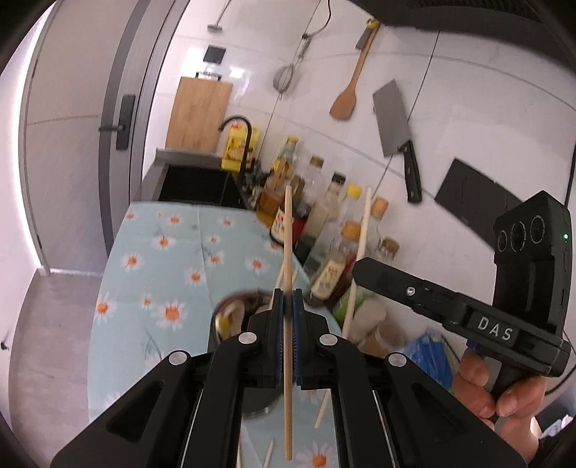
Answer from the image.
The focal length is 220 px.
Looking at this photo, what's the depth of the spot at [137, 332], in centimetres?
27 cm
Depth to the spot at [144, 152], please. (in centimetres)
86 cm
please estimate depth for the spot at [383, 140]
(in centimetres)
42 cm
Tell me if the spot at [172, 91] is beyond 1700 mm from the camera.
no
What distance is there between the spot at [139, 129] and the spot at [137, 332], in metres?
0.96 m
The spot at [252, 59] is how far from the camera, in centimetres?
77 cm
